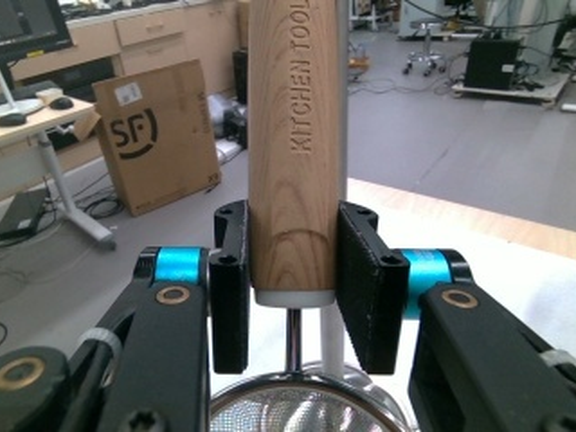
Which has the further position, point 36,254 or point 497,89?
point 497,89

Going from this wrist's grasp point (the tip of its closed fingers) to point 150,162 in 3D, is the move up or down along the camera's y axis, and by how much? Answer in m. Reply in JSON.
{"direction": "up", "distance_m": 0.264}

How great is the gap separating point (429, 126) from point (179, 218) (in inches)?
69.18

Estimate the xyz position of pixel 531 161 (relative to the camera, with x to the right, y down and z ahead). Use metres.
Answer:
(1.286, -0.291, 2.178)

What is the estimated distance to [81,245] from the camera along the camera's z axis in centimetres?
170.5

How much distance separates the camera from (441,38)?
4.309 meters

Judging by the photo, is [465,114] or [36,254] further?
[465,114]

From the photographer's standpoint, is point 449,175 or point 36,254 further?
point 449,175

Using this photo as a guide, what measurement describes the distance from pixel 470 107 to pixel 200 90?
2.044 meters

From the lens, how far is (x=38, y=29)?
1.466m

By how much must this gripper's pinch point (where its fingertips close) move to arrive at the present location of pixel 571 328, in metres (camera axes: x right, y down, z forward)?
(0.323, 0.121, 0.359)

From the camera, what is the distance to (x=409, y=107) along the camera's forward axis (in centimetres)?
298.4

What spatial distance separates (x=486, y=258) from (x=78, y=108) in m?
1.370

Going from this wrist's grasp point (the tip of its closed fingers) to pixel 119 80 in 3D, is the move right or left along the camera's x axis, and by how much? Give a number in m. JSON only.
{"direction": "left", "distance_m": 0.715}

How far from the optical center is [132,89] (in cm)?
164.4

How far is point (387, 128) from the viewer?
104.62 inches

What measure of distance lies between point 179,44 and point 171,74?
126.7cm

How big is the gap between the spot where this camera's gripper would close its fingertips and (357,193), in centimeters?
66.9

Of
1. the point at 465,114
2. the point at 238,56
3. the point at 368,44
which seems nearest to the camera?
the point at 465,114

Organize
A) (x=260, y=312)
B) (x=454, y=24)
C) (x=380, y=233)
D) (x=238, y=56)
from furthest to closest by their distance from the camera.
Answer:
1. (x=454, y=24)
2. (x=238, y=56)
3. (x=380, y=233)
4. (x=260, y=312)

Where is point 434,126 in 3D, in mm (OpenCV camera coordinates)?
(953, -584, 2646)

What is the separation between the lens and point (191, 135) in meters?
1.920

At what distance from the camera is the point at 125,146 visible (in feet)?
5.662

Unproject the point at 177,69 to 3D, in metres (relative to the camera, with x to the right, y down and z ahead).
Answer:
(-0.505, -0.668, 1.737)

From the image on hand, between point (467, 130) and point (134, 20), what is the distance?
88.92 inches

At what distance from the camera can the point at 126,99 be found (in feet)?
5.404

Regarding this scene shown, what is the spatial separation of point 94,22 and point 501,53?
8.834ft
